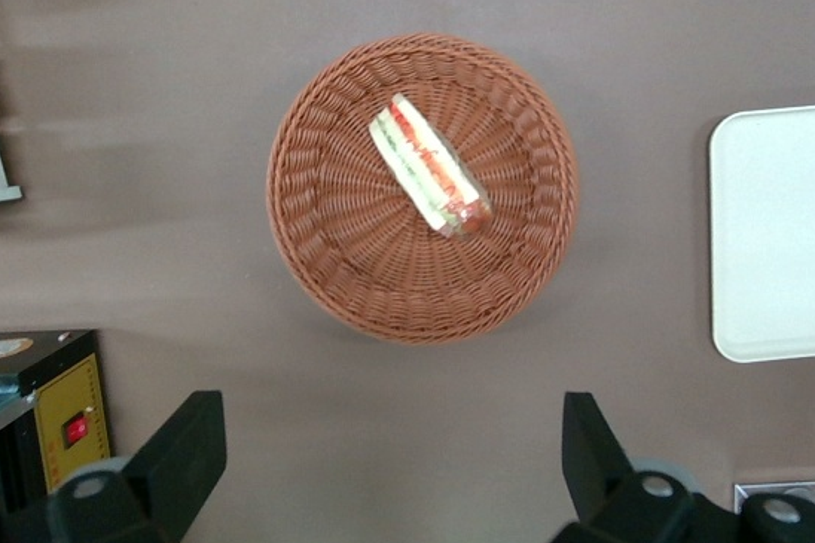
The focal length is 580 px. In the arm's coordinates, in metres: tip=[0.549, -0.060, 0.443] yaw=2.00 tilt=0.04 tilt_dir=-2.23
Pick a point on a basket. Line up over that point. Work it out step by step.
Basket: at (319, 238)
Where the gripper would land: (435, 211)
Error right in the image ~ -0.118 m
Error up in the image ~ -0.024 m
Image right, in the arm's axes = (cos(yaw), sin(yaw)) = (cos(2.00), sin(2.00)) = (-0.416, 0.909)
Image up, in the arm's axes = (-sin(yaw), cos(yaw)) = (-0.909, -0.416)
Move = error right * image right + error up * image up = -0.118 * (-0.416, 0.909) + (-0.024) * (-0.909, -0.416) = (0.071, -0.097) m
Target = tip + move = (0.549, -0.060) + (0.071, -0.097) = (0.620, -0.157) m
Length of the move = sqrt(0.071**2 + (-0.097)**2) = 0.120 m
Already lined up (within 0.02 m)? 0.120 >= 0.02, so no
